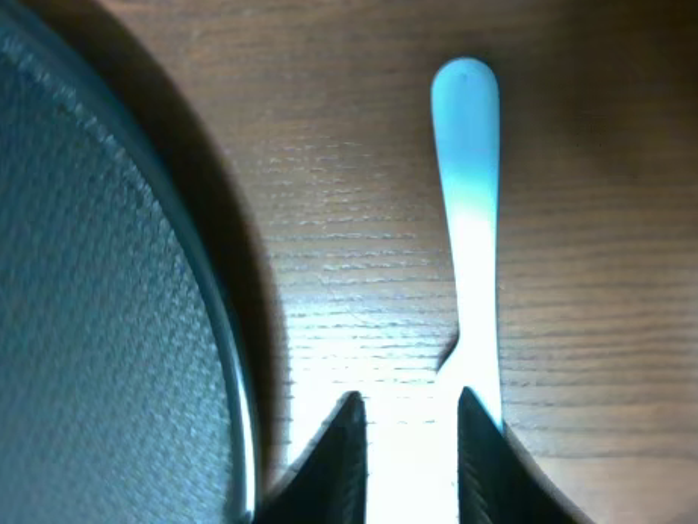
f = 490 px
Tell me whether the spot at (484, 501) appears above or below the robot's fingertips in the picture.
below

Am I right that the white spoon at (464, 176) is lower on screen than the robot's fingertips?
no

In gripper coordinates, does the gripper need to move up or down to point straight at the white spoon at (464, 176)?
up

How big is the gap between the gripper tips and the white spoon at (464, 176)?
9.6 centimetres

